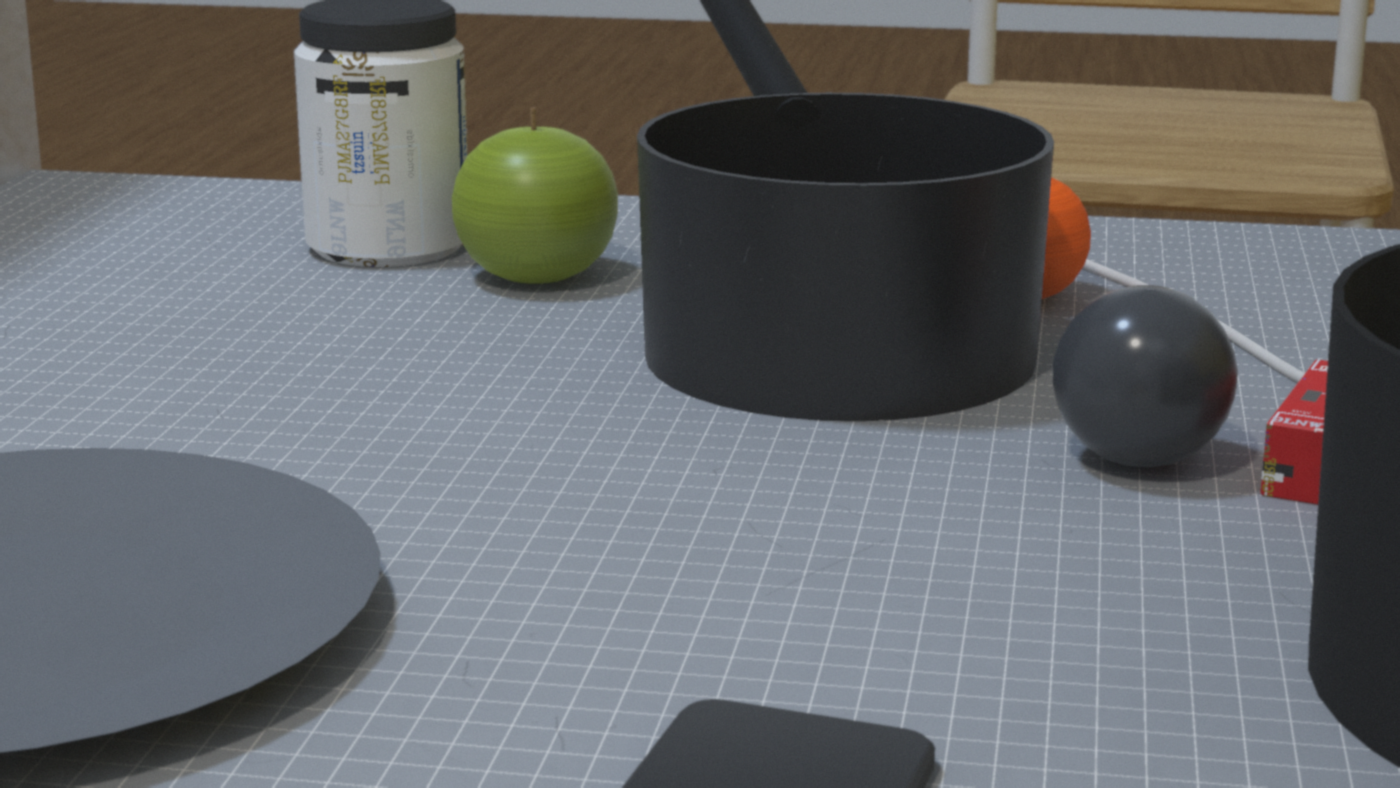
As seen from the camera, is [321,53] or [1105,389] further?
[321,53]

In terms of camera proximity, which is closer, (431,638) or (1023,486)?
(431,638)

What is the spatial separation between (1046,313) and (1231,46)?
4.323 meters

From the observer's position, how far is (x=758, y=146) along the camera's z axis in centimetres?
101.4

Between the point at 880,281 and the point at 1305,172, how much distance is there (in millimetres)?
1310

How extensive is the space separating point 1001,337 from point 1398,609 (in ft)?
1.012

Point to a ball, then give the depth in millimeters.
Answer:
(1145, 376), 806 millimeters

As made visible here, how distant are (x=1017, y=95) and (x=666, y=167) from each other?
1.560 meters

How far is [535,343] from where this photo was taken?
0.984m

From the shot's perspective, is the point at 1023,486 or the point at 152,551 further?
the point at 1023,486

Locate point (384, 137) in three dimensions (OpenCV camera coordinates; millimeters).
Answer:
(-147, -120, 1069)

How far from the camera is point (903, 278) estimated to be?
0.872 m

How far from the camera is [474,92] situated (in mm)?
4665

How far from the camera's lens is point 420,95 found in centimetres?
107.0

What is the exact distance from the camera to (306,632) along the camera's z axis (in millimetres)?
675

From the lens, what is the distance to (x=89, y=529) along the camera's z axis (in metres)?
0.775

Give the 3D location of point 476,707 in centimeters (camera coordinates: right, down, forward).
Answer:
(-6.5, 9.1, 66.1)

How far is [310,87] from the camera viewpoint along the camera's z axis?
1.074 m
